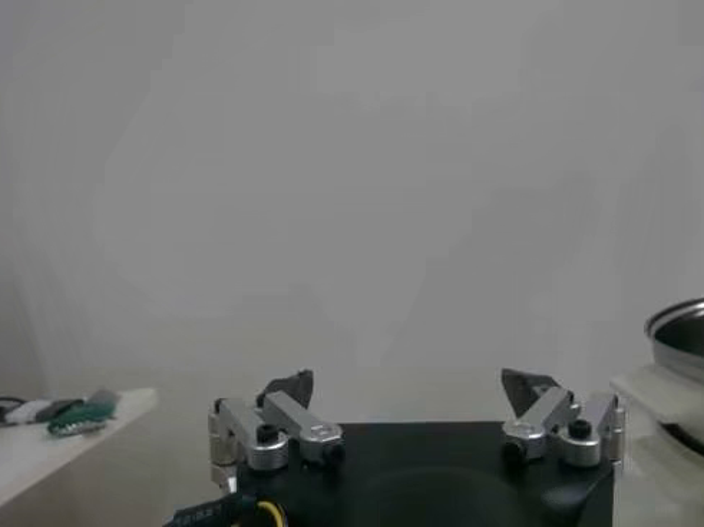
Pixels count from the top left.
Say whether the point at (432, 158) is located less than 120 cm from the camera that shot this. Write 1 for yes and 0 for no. 1
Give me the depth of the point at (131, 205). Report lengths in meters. 0.701 m
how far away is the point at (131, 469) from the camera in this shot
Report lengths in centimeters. 72.2 cm
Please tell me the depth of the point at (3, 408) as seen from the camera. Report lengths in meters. 0.571 m
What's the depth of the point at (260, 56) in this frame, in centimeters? 65.8 cm
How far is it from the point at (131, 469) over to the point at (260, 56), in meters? 0.630 m
